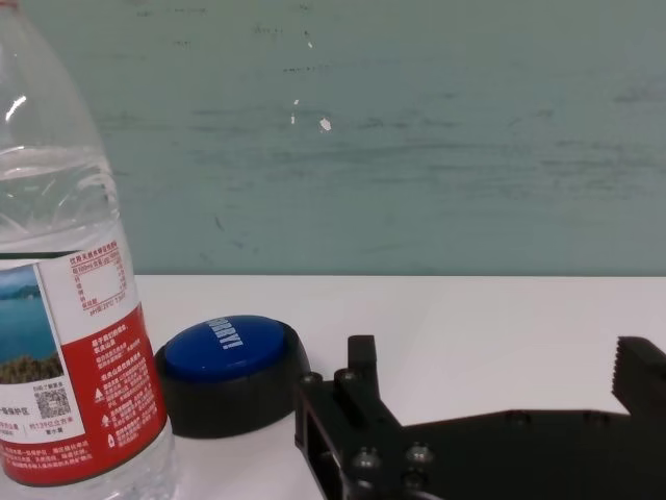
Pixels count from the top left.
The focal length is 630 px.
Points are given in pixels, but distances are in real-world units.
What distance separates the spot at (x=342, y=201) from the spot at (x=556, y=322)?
approximately 18.9 centimetres
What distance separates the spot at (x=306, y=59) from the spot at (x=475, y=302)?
approximately 21.7 centimetres
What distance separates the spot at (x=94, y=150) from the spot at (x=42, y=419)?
approximately 9.6 centimetres
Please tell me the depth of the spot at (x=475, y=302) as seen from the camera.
approximately 44.4 centimetres
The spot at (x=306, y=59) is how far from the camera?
approximately 47.1 centimetres
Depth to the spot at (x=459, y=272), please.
approximately 49.7 centimetres
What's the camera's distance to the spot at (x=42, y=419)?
approximately 22.1 centimetres
